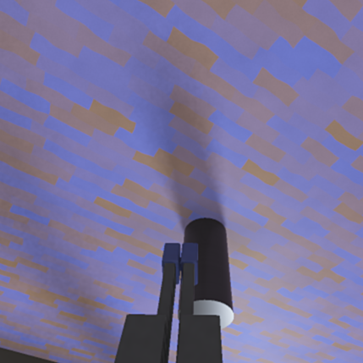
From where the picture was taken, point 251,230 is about 11.1 inches away.
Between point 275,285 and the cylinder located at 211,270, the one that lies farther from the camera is point 275,285.
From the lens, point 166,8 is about 7.1 inches away.
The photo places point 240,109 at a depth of 8.4 inches.
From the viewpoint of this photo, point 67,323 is 15.6 inches away.
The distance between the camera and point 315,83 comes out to 7.8 inches.
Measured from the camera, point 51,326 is 15.8 inches away.
